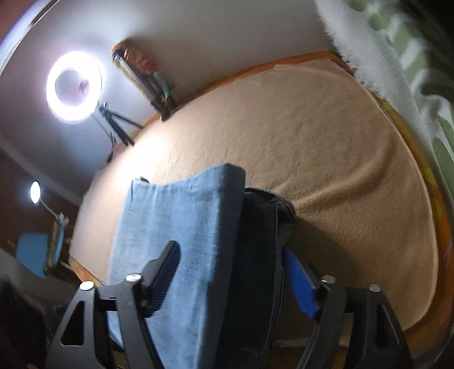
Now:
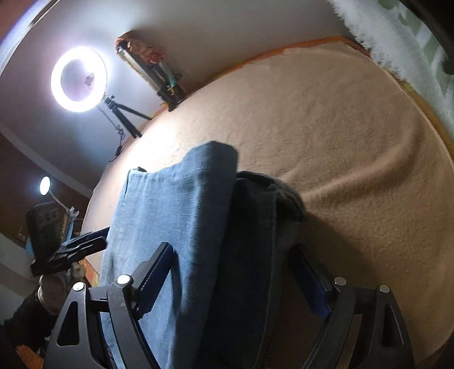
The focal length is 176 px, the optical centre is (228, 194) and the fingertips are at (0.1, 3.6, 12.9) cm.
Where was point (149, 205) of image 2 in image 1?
[162, 213]
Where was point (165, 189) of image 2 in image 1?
[179, 199]
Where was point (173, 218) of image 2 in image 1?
[191, 224]
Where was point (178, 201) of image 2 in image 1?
[195, 209]
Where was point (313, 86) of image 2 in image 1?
[301, 106]
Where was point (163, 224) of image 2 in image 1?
[179, 230]
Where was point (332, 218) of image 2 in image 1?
[317, 220]
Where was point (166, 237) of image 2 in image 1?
[184, 241]
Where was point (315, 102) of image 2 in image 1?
[303, 123]
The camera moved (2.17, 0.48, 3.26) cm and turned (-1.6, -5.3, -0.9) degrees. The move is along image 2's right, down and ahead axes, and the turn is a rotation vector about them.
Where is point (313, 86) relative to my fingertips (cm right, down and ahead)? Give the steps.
Same point in image 1: (301, 106)
Lens distortion: too large to triangulate
Depth ≈ 18.5 cm
Right of the camera ≈ 11.6 cm
Down from the camera ≈ -14.7 cm
From the fingertips = (right, down, depth) - fingertips = (11.6, -14.7, 18.5) - (0.1, 3.6, 12.9) = (11.5, -18.3, 5.6) cm
If I closed now, would that point be between the fingertips? no
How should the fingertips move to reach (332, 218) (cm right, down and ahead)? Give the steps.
Same point in image 1: (317, 220)
Lens distortion: too large to triangulate
Depth ≈ 11.0 cm
Right of the camera ≈ 7.5 cm
Down from the camera ≈ 1.7 cm
From the fingertips = (right, down, depth) - fingertips = (7.5, 1.7, 11.0) - (0.1, 3.6, 12.9) = (7.4, -1.9, -1.9) cm
If I closed now, would that point be between the fingertips? no
